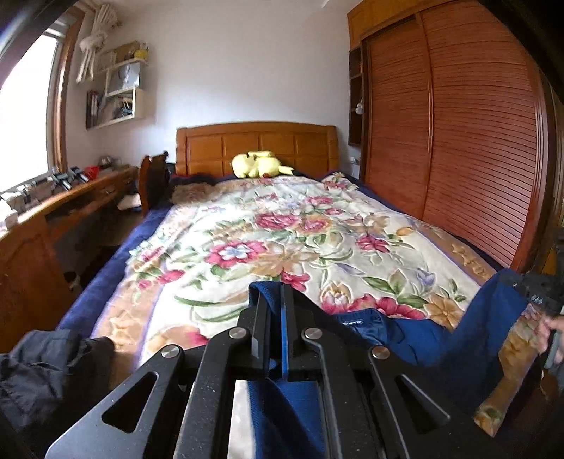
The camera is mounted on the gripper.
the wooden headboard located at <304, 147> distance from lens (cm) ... 172.0
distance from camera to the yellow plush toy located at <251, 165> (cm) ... 151.5
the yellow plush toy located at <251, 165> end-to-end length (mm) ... 365
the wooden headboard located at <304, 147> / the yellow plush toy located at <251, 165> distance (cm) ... 52.2
